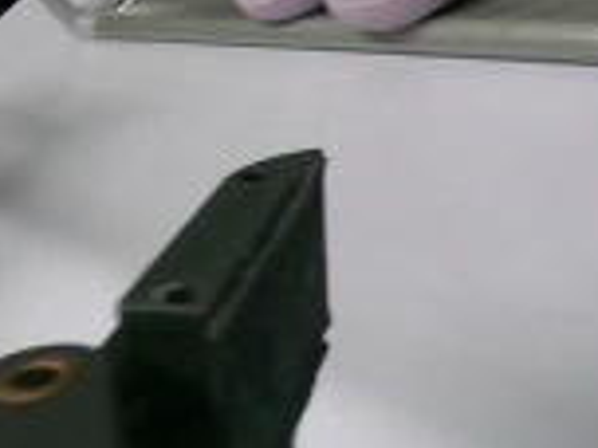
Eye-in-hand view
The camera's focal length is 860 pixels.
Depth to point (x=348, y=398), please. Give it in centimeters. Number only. 19.2
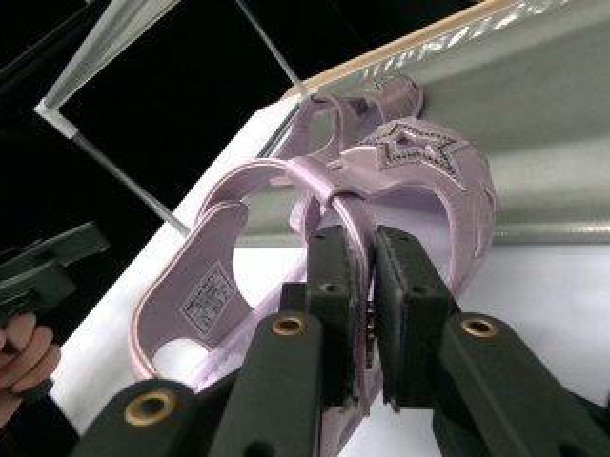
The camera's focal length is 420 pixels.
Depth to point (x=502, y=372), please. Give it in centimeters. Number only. 5.6
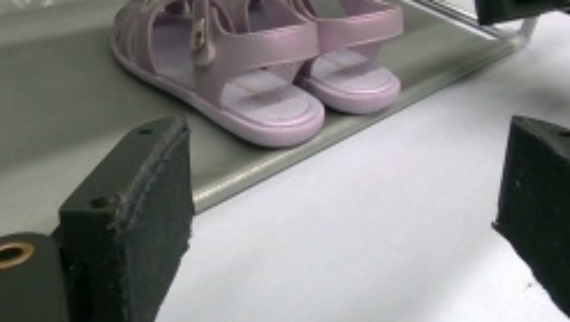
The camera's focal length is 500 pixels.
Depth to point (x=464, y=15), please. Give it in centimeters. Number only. 45.7
